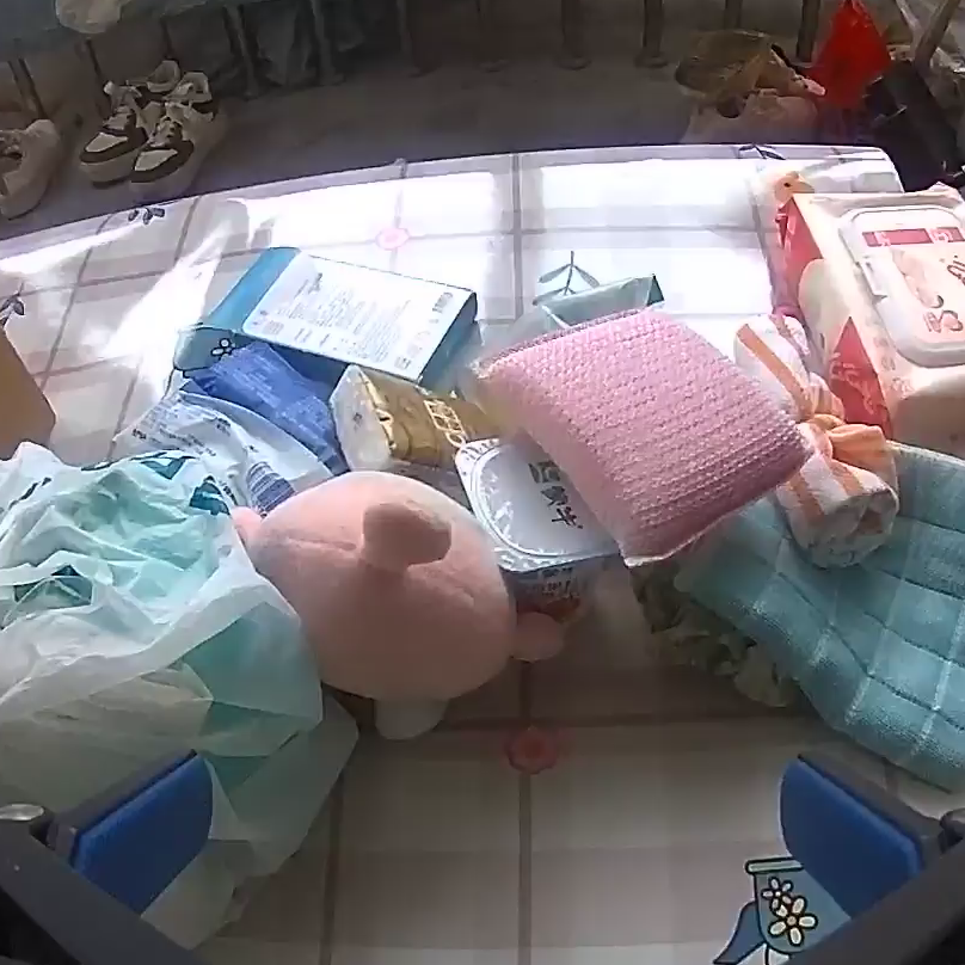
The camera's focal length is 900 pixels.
Q: Horizontal centring check: should the orange-striped towel seen at (841, 498) move left or right, with the camera held still?
A: left
Q: Hey, the place where the pink plush toy seen at (391, 579) is: how would the orange-striped towel seen at (841, 498) have to move to get there, in the camera's left/right, up/down and forward/back? No need to be exact.
A: left: 158 mm, down: 28 mm and back: 42 mm
Q: Is the pink plush toy seen at (391, 579) too wide for the fingers, given they open to 150 mm?
A: no
